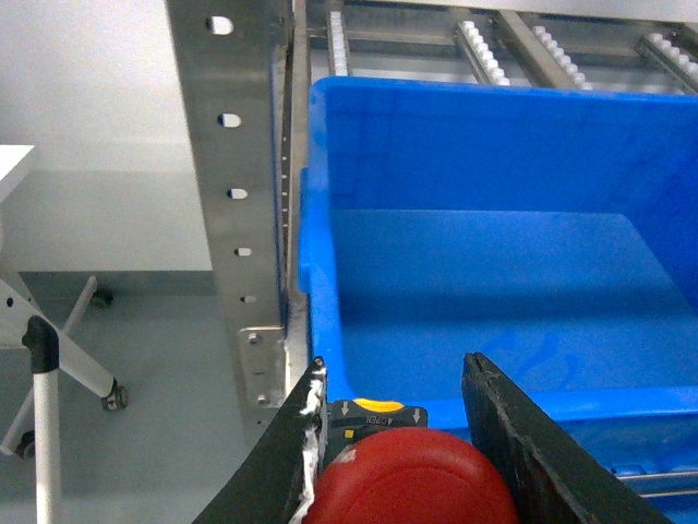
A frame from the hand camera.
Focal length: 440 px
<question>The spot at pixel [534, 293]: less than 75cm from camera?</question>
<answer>yes</answer>
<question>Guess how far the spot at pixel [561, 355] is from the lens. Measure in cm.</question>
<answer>43.6cm</answer>
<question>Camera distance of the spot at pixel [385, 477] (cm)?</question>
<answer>6.5cm</answer>
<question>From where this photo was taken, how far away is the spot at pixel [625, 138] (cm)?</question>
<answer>46.9cm</answer>
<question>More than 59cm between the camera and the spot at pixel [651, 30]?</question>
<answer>yes</answer>
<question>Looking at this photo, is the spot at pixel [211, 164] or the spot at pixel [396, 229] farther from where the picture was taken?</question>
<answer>the spot at pixel [396, 229]</answer>
